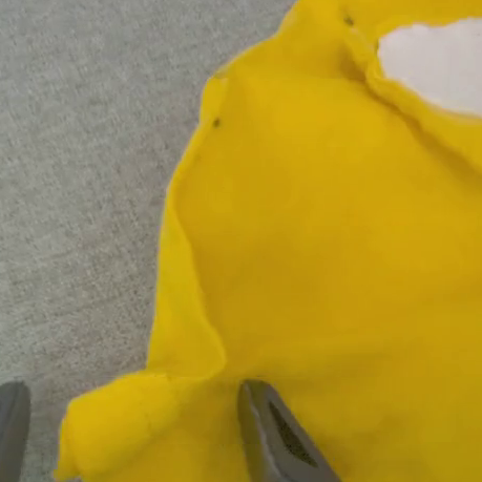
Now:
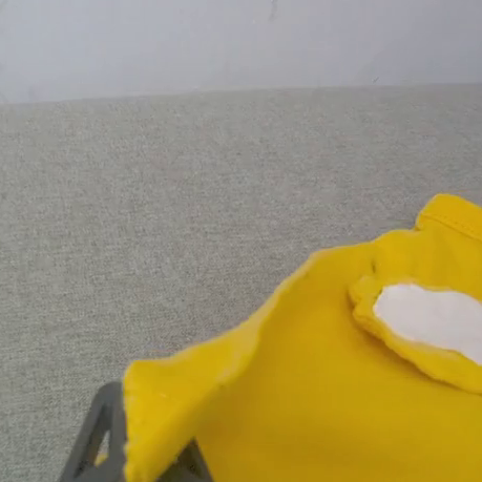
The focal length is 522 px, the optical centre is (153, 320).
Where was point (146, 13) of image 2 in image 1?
out of view
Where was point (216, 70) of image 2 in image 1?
out of view
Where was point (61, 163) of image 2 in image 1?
out of view
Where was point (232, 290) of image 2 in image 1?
[32, 172]
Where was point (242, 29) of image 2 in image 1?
out of view
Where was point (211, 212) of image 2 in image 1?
out of view
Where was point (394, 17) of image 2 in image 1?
out of view
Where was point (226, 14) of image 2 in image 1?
out of view
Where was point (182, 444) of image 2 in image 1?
on the gripper
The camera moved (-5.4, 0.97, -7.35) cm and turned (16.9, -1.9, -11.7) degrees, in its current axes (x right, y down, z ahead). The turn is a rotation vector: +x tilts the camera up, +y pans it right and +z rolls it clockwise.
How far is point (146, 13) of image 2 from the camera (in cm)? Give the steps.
Match in image 1: out of view, so can't triangulate
Depth by eye ≈ 41.9 cm
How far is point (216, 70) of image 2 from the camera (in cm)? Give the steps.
Match in image 1: out of view, so can't triangulate
Depth by eye ≈ 46.7 cm
